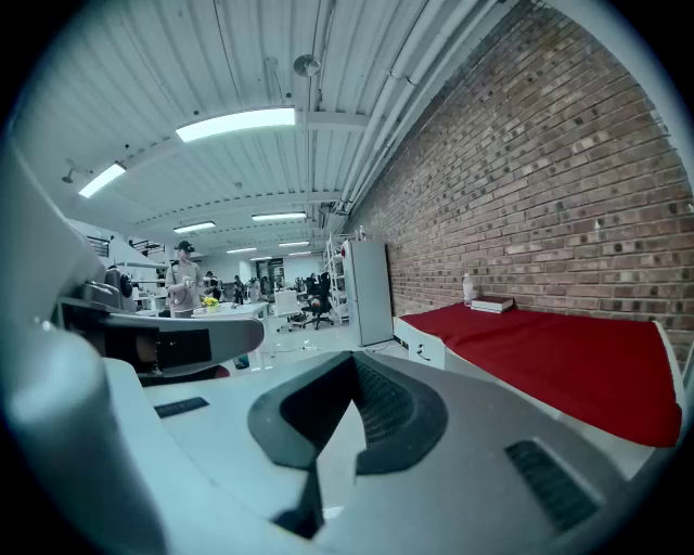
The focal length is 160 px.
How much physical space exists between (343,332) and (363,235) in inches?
68.63

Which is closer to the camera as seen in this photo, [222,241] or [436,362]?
[436,362]

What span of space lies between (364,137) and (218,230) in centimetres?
468.8

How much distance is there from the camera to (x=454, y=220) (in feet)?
3.708

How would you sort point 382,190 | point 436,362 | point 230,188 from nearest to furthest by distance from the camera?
point 436,362
point 382,190
point 230,188

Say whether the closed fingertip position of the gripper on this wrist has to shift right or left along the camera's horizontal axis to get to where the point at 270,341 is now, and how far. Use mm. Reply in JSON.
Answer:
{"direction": "left", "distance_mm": 1127}

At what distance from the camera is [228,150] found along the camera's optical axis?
1.645 meters

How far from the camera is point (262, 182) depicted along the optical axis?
8.602 ft

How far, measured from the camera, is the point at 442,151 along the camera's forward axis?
1063 mm

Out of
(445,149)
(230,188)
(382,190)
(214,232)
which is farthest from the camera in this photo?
(214,232)

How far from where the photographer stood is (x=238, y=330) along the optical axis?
0.344 feet

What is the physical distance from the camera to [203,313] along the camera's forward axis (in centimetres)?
145.8

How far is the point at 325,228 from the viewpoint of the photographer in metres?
4.500

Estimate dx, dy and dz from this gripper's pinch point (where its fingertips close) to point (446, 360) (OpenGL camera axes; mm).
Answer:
(448, -334, -540)

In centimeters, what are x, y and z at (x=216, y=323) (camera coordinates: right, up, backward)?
(-9.3, -3.3, -9.3)

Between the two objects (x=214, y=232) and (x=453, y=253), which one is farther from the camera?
(x=214, y=232)

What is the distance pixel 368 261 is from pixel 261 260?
149.90 inches

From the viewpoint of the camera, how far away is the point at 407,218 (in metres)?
1.763

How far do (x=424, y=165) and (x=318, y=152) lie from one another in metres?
1.626

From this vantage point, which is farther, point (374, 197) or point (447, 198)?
point (374, 197)

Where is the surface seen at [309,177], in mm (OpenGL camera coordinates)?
(-754, 1833, -2714)

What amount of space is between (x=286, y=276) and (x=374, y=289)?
10.650 ft

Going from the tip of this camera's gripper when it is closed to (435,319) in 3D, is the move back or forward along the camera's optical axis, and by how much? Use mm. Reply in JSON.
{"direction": "forward", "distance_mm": 745}

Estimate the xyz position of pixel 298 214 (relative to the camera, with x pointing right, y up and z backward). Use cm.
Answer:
(-114.7, 138.6, -342.3)

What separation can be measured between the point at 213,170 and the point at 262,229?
92.18 inches

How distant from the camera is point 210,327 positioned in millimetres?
90

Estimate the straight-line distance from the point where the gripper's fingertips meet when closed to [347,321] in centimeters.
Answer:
352.8
